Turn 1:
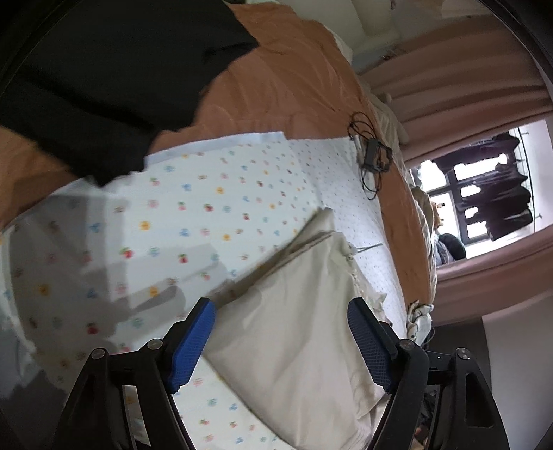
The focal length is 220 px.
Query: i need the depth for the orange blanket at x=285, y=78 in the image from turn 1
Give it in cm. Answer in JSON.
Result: {"value_cm": 45}
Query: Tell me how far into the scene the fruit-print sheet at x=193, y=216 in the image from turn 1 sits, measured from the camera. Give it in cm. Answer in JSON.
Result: {"value_cm": 17}
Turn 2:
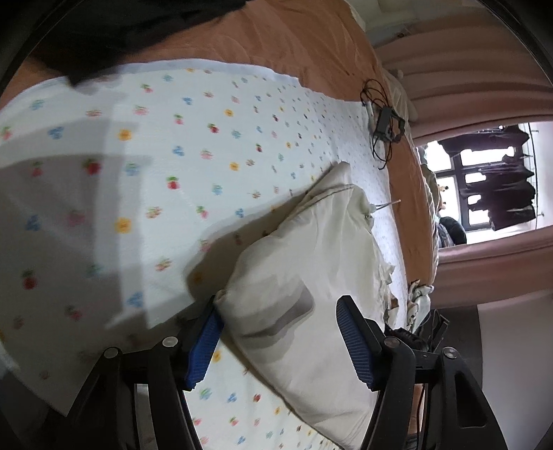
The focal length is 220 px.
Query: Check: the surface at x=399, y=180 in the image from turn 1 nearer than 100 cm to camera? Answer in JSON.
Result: {"value": true}
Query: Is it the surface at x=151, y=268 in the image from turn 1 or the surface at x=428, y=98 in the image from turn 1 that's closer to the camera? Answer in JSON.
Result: {"value": "surface at x=151, y=268 in the image from turn 1"}
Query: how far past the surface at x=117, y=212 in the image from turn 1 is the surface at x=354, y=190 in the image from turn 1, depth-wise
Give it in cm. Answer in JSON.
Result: {"value_cm": 51}
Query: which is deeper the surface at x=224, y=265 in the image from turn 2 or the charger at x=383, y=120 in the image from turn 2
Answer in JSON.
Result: {"value": "charger at x=383, y=120 in the image from turn 2"}
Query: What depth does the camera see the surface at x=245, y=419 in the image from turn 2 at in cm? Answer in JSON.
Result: {"value_cm": 10}
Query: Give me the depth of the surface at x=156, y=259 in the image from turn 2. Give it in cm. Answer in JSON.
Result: {"value_cm": 9}
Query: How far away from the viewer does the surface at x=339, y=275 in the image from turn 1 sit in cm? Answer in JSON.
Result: {"value_cm": 33}
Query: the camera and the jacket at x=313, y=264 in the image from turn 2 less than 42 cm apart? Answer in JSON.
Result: {"value": true}
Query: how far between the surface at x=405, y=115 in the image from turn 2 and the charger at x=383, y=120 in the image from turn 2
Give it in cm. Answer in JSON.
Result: {"value_cm": 56}
